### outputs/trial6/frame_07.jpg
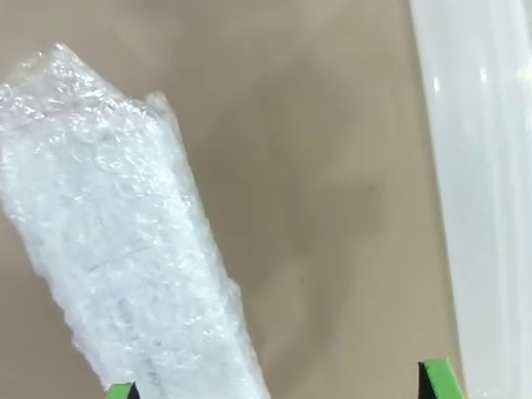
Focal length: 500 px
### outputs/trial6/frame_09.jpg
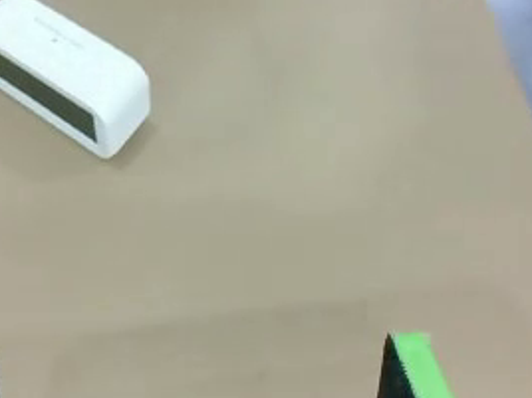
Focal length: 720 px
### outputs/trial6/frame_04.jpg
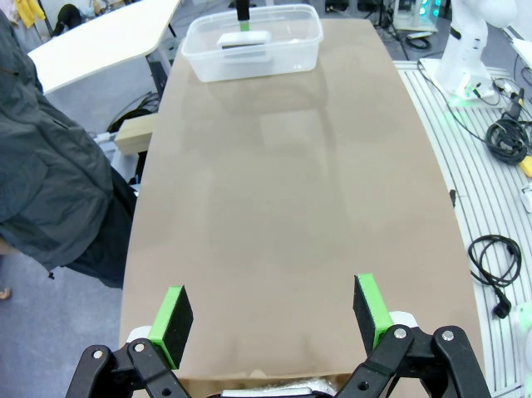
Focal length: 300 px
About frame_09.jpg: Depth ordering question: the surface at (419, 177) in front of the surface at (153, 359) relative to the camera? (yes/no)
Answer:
No.
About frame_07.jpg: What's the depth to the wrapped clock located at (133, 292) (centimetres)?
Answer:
15.5
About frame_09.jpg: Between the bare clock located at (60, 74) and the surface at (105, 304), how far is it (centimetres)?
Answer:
15.8
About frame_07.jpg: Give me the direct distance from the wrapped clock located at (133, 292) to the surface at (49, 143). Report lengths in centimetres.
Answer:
5.4
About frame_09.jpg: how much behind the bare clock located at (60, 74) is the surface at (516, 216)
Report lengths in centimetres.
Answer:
7.1
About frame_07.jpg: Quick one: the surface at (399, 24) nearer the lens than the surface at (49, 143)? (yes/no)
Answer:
No.
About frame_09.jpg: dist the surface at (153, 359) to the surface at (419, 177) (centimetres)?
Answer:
23.7
